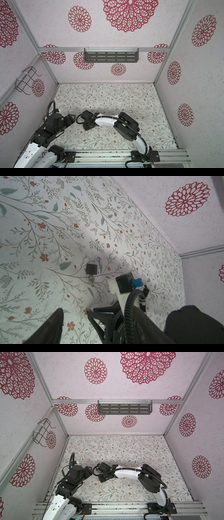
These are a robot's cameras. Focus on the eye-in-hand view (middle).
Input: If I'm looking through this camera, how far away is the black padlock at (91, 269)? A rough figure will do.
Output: approximately 11 in
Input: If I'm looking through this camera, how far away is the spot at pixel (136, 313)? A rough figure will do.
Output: approximately 4 in
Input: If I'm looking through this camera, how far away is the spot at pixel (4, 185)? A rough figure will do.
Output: approximately 7 in
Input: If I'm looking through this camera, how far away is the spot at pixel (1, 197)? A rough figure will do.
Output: approximately 7 in
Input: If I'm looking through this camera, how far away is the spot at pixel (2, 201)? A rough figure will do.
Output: approximately 7 in
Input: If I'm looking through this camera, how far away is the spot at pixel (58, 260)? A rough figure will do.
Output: approximately 9 in
